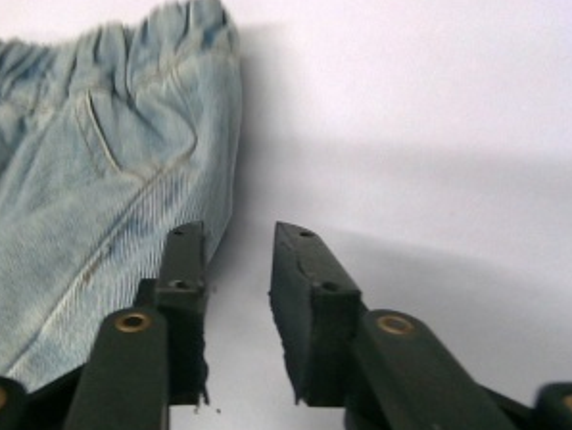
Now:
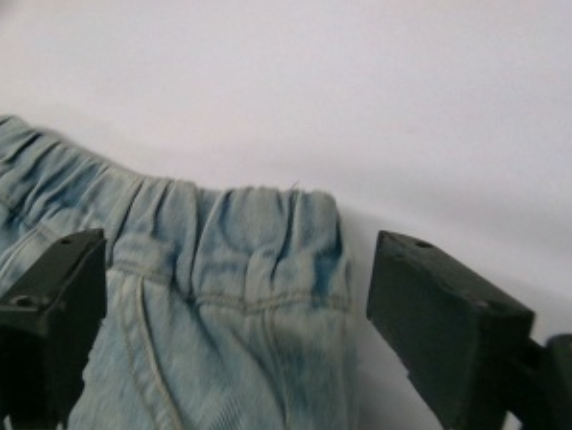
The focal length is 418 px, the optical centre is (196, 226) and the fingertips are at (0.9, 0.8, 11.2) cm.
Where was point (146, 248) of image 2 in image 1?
[90, 73]
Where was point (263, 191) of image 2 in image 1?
[167, 7]
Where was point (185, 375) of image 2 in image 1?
[132, 153]
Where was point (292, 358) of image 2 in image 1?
[192, 87]
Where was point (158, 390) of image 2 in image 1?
[114, 171]
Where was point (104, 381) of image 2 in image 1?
[72, 179]
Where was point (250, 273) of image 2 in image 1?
[162, 54]
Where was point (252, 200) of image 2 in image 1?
[160, 14]
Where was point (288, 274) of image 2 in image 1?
[186, 44]
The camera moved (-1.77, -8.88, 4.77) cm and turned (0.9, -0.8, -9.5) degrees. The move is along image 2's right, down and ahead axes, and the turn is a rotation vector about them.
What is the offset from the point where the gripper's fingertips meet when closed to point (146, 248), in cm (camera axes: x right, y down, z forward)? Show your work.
Match in image 1: (90, 73)
Lens distortion: small
Without the rotation = (90, 73) rotated by (-0.9, 0.8, 9.5) degrees = (123, 66)
Shift in y = 66 - 248 = -182 px
Pixels from centre = 66 - 226 = -160 px
Depth = (focal length * move down - pixels from centre * move ahead) / shift = (418 * (-8.88) - (-160) * 4.77) / (-182) = (-3711.84 - (-763.2)) / (-182) = -2948.64 / (-182) = 16.2 cm
Right of the camera = (x - centre x) * depth / focal length = (146 - 196) * 16.2 / 418 = -1.9 cm
Down from the camera = (y - centre y) * depth / focal length = (248 - 226) * 16.2 / 418 = 0.9 cm
Offset = (right, down, depth) - fingertips = (-1.9, 0.9, 16.2) - (0.9, 0.8, 11.2) = (-2.8, 0.1, 5.0) cm
Would the fingertips close on that exact spot? no
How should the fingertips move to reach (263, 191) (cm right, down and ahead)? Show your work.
Match in image 1: (167, 7)
Lens distortion: small
Without the rotation = (167, 7) rotated by (-0.9, 0.8, 9.5) degrees = (209, 14)
Shift in y = 14 - 191 = -177 px
Pixels from centre = 14 - 226 = -212 px
Depth = (focal length * move down - pixels from centre * move ahead) / shift = (418 * (-8.88) - (-212) * 4.77) / (-177) = (-3711.84 - (-1011.24)) / (-177) = -2700.6 / (-177) = 15.3 cm
Right of the camera = (x - centre x) * depth / focal length = (263 - 196) * 15.3 / 418 = 2.5 cm
Down from the camera = (y - centre y) * depth / focal length = (191 - 226) * 15.3 / 418 = -1.3 cm
Offset = (right, down, depth) - fingertips = (2.5, -1.3, 15.3) - (0.9, 0.8, 11.2) = (1.6, -2.1, 4.1) cm
Would the fingertips close on that exact spot? no
